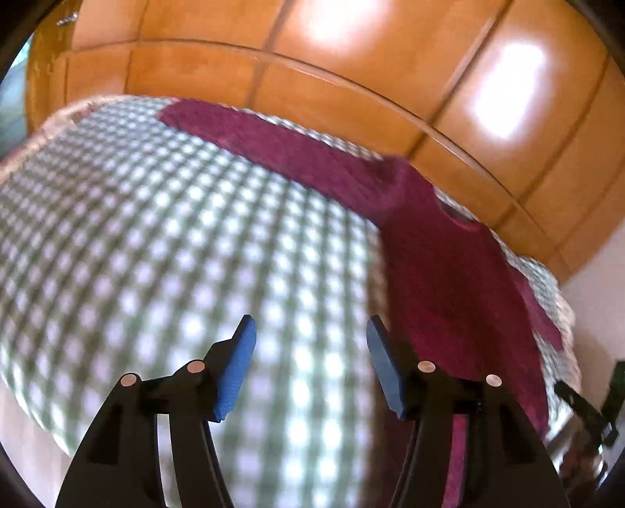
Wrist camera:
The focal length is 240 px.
Q: The surface at [457, 245] vs the surface at [266, 465]: how much deeper into the scene is the first (cm)? A rough figure will do. Just the number.
A: 25
Q: am i right that the surface at [326, 179] is further from camera than the checked bedcover near [156, 242]
A: yes
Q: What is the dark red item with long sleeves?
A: A long-sleeved shirt
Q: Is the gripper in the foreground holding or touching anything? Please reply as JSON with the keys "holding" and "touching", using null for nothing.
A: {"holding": null, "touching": null}
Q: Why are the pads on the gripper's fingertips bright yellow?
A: The pads on the fingertips are blue, not yellow.
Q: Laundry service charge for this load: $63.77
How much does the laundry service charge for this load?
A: $63.77
Q: Estimate the distance between the camera and the surface at [338, 133]. In cm, please. A rough figure will do. Just the number.
A: 48
